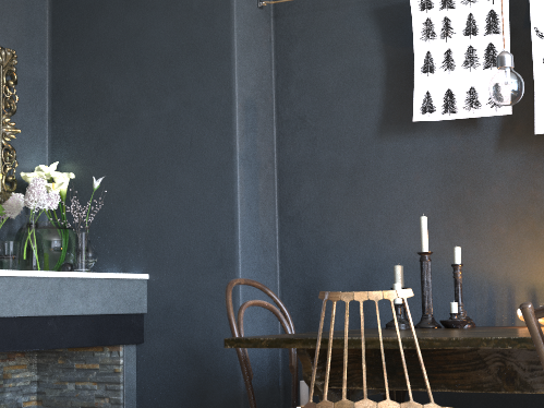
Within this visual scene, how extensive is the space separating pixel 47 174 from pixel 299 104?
123 centimetres

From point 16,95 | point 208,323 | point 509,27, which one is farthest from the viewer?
point 16,95

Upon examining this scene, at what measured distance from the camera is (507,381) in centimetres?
266

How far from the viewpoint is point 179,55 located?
4262 mm

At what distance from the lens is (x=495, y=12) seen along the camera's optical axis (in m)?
3.72

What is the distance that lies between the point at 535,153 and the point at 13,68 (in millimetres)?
2372

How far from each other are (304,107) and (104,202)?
1.02 meters

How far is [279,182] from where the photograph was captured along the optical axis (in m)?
4.29

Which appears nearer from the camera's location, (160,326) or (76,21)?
(160,326)

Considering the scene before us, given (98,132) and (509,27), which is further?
(98,132)

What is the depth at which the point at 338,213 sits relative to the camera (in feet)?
13.5

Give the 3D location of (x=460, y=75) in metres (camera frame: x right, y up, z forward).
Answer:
(0.73, 0.50, 3.77)

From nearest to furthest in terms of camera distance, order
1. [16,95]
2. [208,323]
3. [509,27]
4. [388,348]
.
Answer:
1. [388,348]
2. [509,27]
3. [208,323]
4. [16,95]

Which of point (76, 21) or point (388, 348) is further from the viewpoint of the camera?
point (76, 21)

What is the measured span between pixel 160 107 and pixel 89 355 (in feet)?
3.73

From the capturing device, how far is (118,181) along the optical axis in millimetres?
4392

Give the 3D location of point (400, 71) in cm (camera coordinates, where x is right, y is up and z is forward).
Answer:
(53, 55, 402)

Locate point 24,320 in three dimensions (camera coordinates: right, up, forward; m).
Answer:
(-0.94, -0.44, 3.66)

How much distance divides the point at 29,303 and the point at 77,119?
3.89ft

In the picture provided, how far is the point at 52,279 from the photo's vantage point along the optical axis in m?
3.77

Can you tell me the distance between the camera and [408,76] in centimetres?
400

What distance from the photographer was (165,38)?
431cm

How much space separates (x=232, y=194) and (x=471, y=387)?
5.31ft
